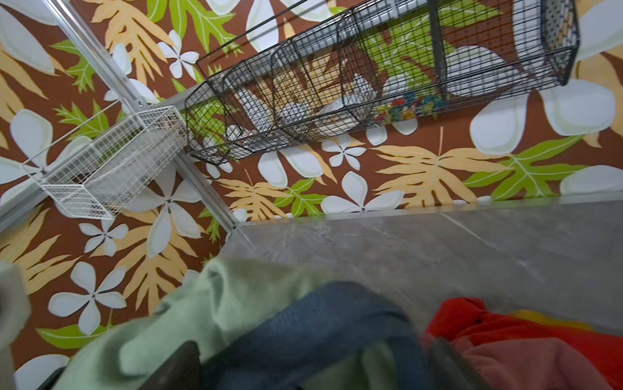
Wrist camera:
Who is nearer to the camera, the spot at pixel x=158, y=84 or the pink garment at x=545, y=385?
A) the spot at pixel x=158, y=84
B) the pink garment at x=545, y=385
B) the pink garment at x=545, y=385
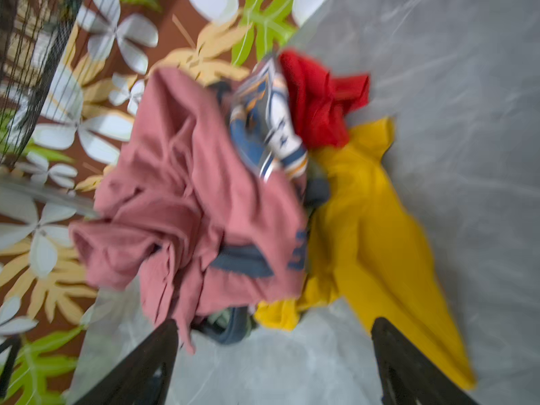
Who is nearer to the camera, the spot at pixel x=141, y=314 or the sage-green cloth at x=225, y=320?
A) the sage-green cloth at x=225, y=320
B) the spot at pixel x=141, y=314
A) the sage-green cloth at x=225, y=320
